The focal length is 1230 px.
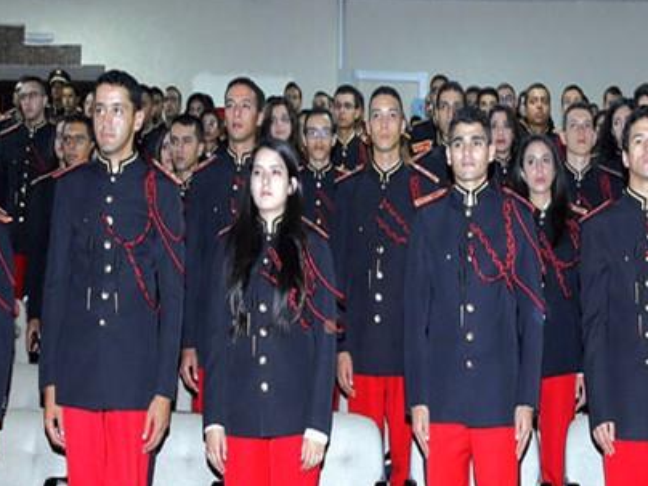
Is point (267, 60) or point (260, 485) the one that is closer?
point (260, 485)

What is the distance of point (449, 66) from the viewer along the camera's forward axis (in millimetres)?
14686

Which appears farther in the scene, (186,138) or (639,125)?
(186,138)

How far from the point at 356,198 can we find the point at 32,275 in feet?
7.65

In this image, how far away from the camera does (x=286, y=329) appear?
12.9 ft

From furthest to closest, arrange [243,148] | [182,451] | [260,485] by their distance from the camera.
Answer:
[243,148], [182,451], [260,485]

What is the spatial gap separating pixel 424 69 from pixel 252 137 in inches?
359

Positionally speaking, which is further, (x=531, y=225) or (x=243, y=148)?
(x=243, y=148)

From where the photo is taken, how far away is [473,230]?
4063 mm

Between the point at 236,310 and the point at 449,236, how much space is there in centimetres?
75

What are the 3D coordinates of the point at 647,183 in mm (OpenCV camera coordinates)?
(1075, -196, 4134)

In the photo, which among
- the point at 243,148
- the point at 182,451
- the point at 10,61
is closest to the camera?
the point at 182,451

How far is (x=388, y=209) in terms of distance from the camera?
17.2 feet

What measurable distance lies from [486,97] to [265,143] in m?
4.37

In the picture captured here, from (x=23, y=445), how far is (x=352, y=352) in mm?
1408

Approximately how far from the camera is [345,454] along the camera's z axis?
15.2 ft

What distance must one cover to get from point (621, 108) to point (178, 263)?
2985 mm

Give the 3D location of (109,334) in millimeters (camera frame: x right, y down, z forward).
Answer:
(-689, 294, 3932)

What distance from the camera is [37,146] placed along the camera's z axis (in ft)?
24.5

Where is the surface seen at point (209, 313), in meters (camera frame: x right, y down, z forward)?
(-0.38, 0.23, 4.06)

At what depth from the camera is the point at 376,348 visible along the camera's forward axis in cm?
514

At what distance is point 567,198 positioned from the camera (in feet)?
16.5

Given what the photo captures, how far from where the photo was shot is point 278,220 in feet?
13.3
